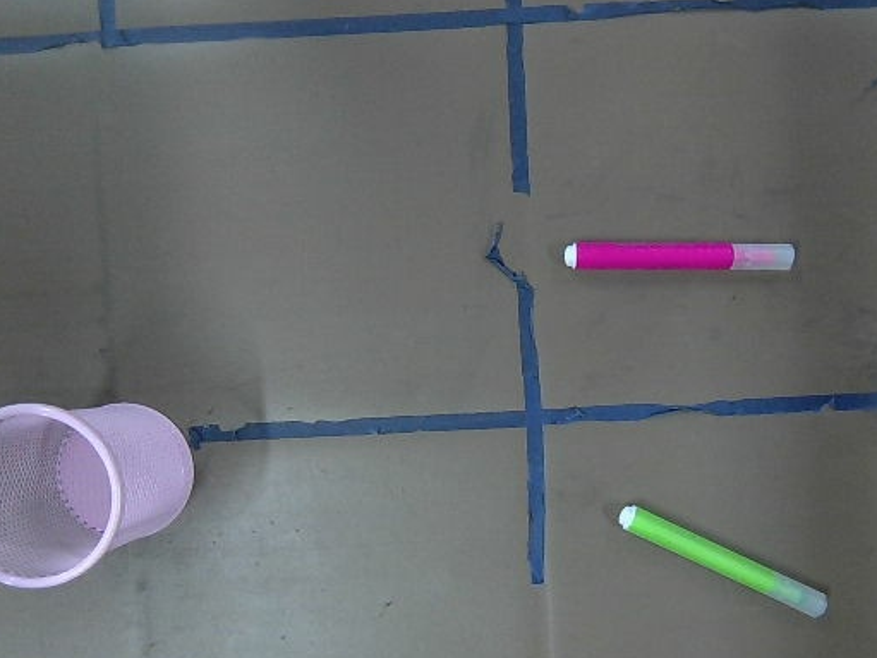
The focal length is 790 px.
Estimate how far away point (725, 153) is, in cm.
47.4
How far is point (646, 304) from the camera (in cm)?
47.7
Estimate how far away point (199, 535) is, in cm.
48.2
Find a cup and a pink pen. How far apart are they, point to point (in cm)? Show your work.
Cup: pixel (71, 490), depth ≈ 46.7 cm
Pink pen: pixel (678, 256), depth ≈ 46.6 cm
Gap across the image ≈ 38.3 cm
Depth gap = 46.7 - 46.6 = 0.1 cm
Distance = √(gap across the image² + depth gap²) = √(38.3² + 0.1²) = 38.3 cm
